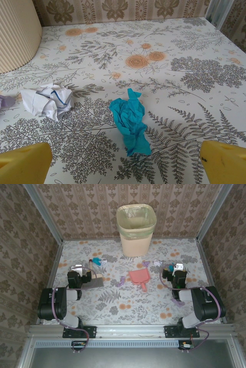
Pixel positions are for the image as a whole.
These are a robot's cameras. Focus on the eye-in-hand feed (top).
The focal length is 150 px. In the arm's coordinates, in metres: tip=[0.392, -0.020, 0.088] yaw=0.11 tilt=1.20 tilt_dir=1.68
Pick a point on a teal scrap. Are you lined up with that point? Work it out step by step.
Teal scrap: pixel (128, 121)
Spot straight below the gripper: (127, 179)
Offset right in the image ~ 0.004 m
Offset up in the image ~ 0.054 m
Image right, in the arm's axes = (cos(yaw), sin(yaw)) = (cos(0.11), sin(0.11)) = (0.994, 0.110)
Image up, in the arm's axes = (-sin(yaw), cos(yaw)) = (-0.110, 0.994)
Move = offset right * image right + offset up * image up = 0.004 * (0.994, 0.110) + 0.054 * (-0.110, 0.994) = (-0.002, 0.054) m
Target = tip + move = (0.392, -0.020) + (-0.002, 0.054) = (0.390, 0.034) m
Distance to move = sqrt((-0.002)**2 + 0.054**2) = 0.054 m
Lined up (within 0.02 m)? 0.054 >= 0.02, so no
